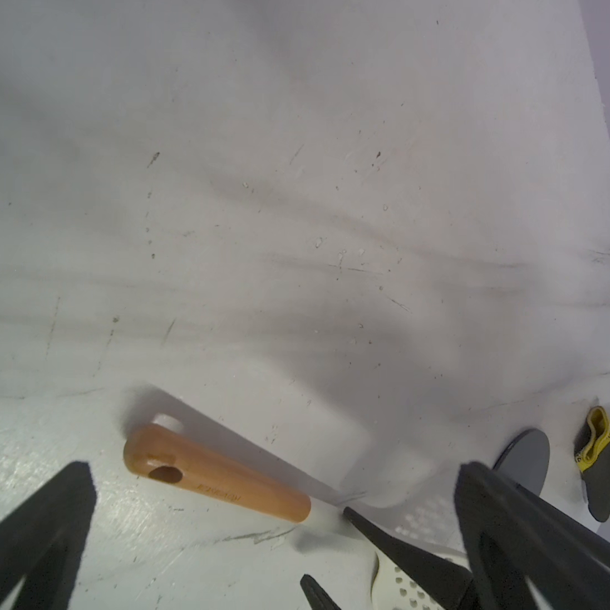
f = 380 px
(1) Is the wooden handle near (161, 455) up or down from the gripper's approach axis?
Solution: down
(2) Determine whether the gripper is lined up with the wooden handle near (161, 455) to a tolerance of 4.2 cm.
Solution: no
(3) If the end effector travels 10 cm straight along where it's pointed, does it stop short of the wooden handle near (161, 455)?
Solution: no
